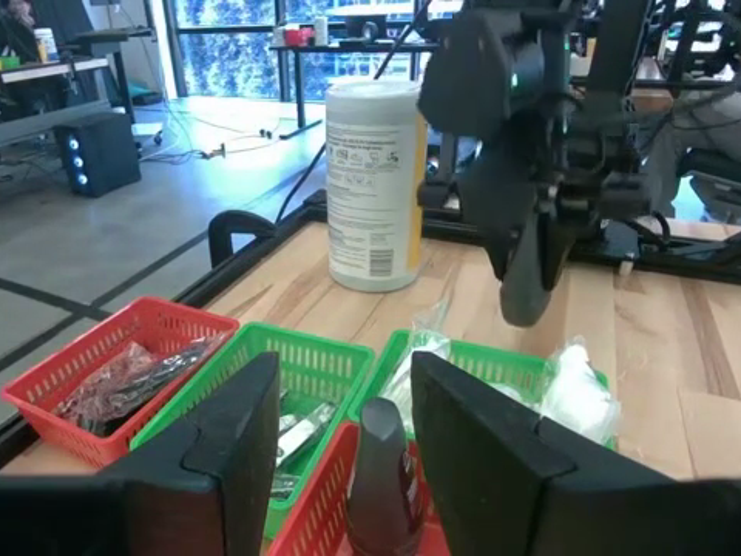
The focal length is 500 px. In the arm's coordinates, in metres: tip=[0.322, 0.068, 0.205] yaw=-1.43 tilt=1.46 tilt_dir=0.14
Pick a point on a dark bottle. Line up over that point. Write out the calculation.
Dark bottle: pixel (385, 507)
Where the gripper would land: below the image
Error right in the image ~ 0.022 m
Error up in the image ~ 0.082 m
Image right, in the arm's axes = (cos(yaw), sin(yaw)) = (cos(-1.43), sin(-1.43)) = (0.140, -0.990)
Image up, in the arm's axes = (-sin(yaw), cos(yaw)) = (0.990, 0.140)
Move = error right * image right + error up * image up = 0.022 * (0.140, -0.990) + 0.082 * (0.990, 0.140) = (0.084, -0.010) m
Target = tip + move = (0.322, 0.068) + (0.084, -0.010) = (0.406, 0.058) m
Distance to move = sqrt(0.084**2 + (-0.010)**2) = 0.085 m
Lined up before moving (within 0.02 m)? 0.085 >= 0.02, so no
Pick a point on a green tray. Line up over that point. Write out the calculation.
Green tray: pixel (326, 365)
Where the gripper would land: below the image
Error right in the image ~ -0.003 m
Error up in the image ~ 0.238 m
Image right, in the arm's axes = (cos(yaw), sin(yaw)) = (cos(-1.43), sin(-1.43)) = (0.140, -0.990)
Image up, in the arm's axes = (-sin(yaw), cos(yaw)) = (0.990, 0.140)
Move = error right * image right + error up * image up = -0.003 * (0.140, -0.990) + 0.238 * (0.990, 0.140) = (0.235, 0.036) m
Target = tip + move = (0.322, 0.068) + (0.235, 0.036) = (0.557, 0.104) m
Distance to move = sqrt(0.235**2 + 0.036**2) = 0.238 m
Lined up before moving (within 0.02 m)? 0.238 >= 0.02, so no
